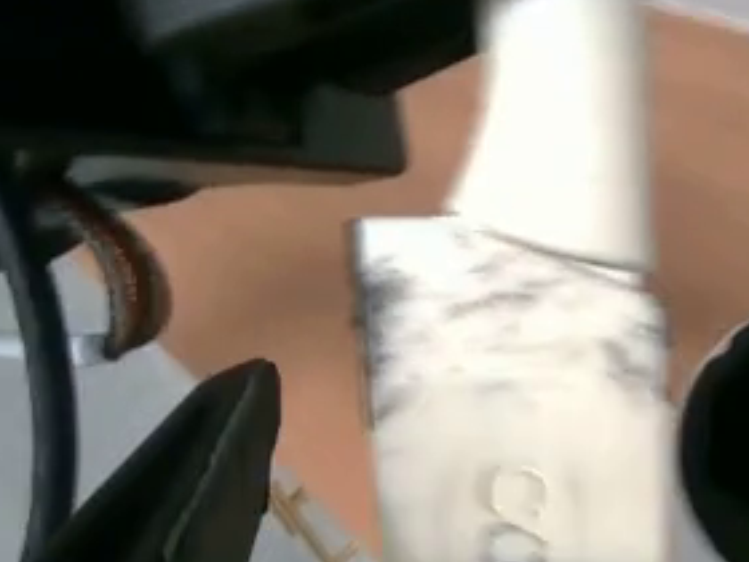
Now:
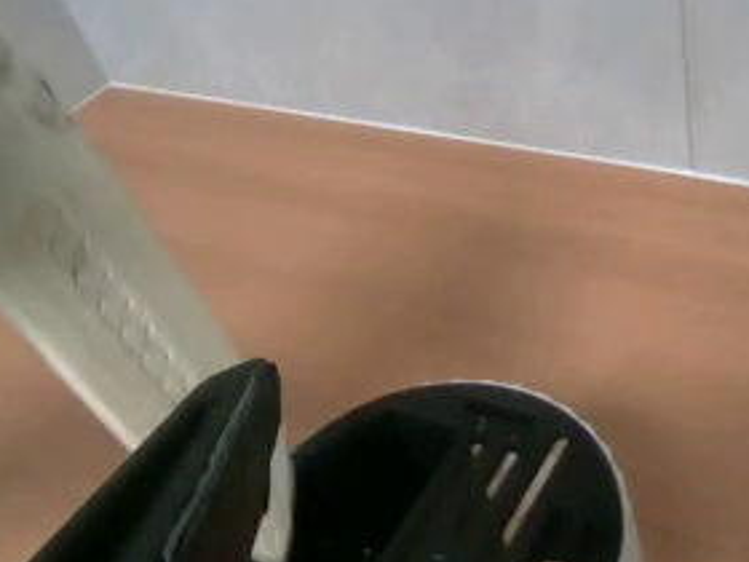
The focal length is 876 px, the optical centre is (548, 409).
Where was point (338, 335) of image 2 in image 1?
[662, 232]
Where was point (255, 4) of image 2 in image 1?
out of view
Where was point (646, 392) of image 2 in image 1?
out of view
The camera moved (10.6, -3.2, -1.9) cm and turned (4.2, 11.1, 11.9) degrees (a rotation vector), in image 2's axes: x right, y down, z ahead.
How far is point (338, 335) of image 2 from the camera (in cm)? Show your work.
Same point in image 1: (662, 232)
Lens distortion: small
Without the rotation = (662, 232) rotated by (-4.2, -11.1, -11.9) degrees = (461, 296)
Disparity in x = 461 − 338 = 123 px
Pixels from centre = 461 − 548 = -87 px
Depth = (focal length × move right − pixels from centre × move ahead) ÷ disparity = (876 × 10.6 − (-87) × (-1.9)) ÷ 123 = (9285.6 − 165.3) ÷ 123 = 9120.3 ÷ 123 = 74.1 cm
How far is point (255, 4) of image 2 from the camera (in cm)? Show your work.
Same point in image 1: out of view, so can't triangulate
Depth by eye ≈ 91.7 cm
